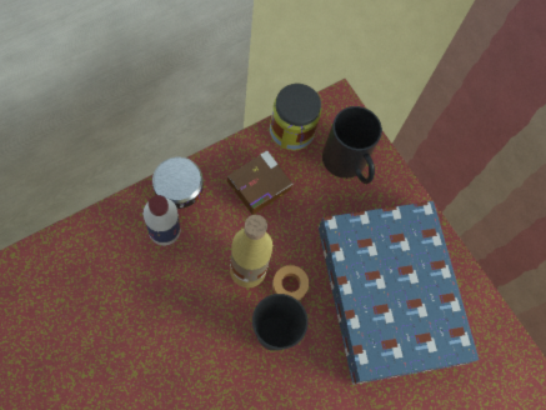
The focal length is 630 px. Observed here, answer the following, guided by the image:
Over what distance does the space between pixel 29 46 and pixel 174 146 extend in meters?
0.725

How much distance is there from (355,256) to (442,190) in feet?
2.530

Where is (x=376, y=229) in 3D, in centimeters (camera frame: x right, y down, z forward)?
(17.1, 4.0, 104.5)

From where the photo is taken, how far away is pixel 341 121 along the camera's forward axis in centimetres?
109.2

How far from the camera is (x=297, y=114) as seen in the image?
1.053 m

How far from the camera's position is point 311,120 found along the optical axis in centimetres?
105.5

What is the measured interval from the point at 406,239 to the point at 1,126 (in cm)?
87.9

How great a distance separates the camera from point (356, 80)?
2.293 meters

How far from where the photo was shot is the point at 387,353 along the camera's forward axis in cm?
97.4

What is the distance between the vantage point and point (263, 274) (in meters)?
1.000

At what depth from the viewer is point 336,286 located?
101.8cm

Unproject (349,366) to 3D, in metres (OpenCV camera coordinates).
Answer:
(0.122, 0.258, 1.011)

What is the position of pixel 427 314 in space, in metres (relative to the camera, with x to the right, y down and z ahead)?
(0.244, 0.172, 1.001)

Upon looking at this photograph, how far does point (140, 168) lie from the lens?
1.873 meters

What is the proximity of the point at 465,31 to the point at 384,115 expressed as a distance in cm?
92.5

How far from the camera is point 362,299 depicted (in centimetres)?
100.1
